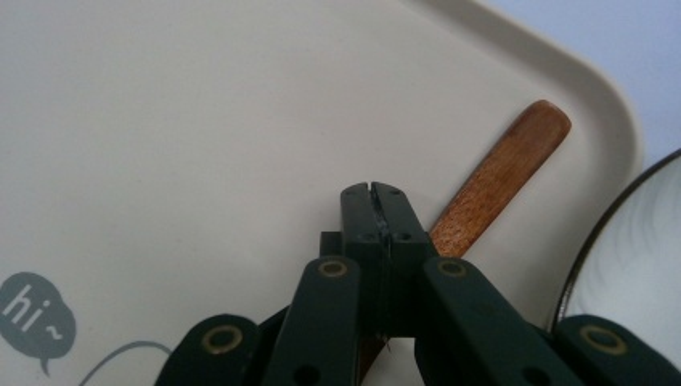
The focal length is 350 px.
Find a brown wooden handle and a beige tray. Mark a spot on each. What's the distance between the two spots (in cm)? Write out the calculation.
Brown wooden handle: pixel (535, 134), depth ≈ 11.7 cm
Beige tray: pixel (199, 116), depth ≈ 13.0 cm
Offset across the image ≈ 11.8 cm
Depth offset = 13.0 - 11.7 = 1.3 cm
Straight-line distance = sqrt(offset across the image^2 + depth offset^2) = sqrt(11.8^2 + 1.3^2) = 11.9 cm
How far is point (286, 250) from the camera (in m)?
0.11
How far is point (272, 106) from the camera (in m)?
0.13
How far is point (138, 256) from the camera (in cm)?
11.3
